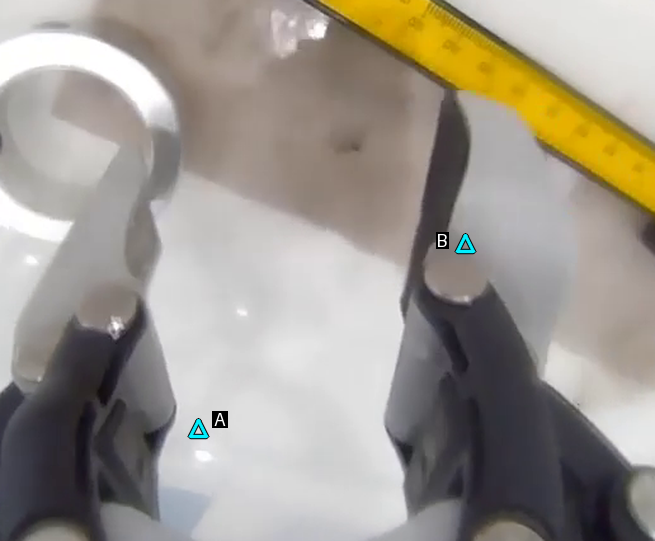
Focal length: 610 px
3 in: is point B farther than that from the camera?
yes
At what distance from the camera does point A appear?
7.8 in
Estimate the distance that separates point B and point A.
5.1 in
